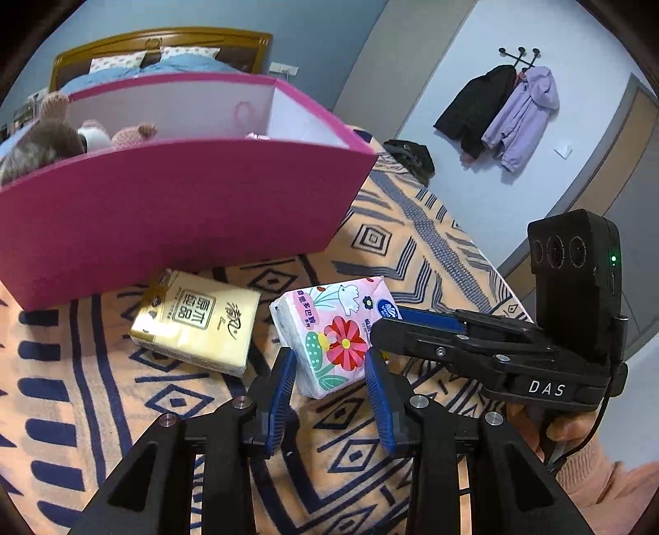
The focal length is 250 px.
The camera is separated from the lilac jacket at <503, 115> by 33 inches.
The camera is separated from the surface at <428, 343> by 5 inches.
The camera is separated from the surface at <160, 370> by 5 inches.
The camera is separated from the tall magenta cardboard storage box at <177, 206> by 5 inches.
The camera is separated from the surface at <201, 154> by 4 inches.
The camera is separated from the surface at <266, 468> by 5 inches.
